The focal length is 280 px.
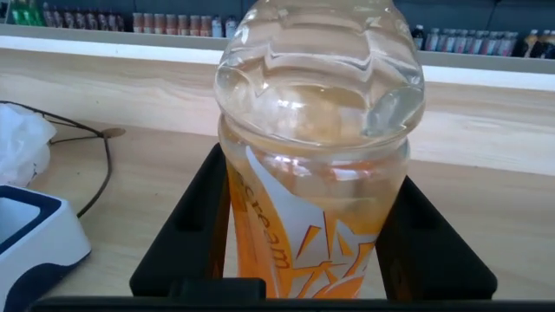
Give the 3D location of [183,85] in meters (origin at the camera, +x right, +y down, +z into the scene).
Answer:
(-0.173, -0.131, 0.528)

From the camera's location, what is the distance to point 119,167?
456mm

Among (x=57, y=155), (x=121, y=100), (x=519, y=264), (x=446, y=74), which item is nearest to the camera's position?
(x=519, y=264)

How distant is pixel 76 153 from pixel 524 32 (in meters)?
2.202

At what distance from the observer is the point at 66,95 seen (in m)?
0.595

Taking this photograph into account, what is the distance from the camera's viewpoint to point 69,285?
0.880ft

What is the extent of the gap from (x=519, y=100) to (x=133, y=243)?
1.815 ft

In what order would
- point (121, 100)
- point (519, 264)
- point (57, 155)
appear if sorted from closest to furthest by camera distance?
1. point (519, 264)
2. point (57, 155)
3. point (121, 100)

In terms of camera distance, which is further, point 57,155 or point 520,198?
point 57,155

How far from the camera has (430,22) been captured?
5.593 feet

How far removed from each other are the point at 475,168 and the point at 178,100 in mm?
543

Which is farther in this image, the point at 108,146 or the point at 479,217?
the point at 108,146

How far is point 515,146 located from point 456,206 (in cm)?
16.6

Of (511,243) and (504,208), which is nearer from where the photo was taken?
(511,243)

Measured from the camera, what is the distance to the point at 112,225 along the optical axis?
0.342m

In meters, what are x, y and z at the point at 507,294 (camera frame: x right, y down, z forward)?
(0.226, 0.135, 0.275)

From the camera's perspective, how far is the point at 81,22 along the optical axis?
1.748 m

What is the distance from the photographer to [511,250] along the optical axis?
12.77 inches

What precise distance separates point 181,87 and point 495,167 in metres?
0.566

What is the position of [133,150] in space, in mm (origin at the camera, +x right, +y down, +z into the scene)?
(-253, -10, 505)

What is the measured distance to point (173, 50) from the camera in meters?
0.411

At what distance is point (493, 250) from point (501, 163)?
0.687 feet

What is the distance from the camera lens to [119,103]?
57.6 cm
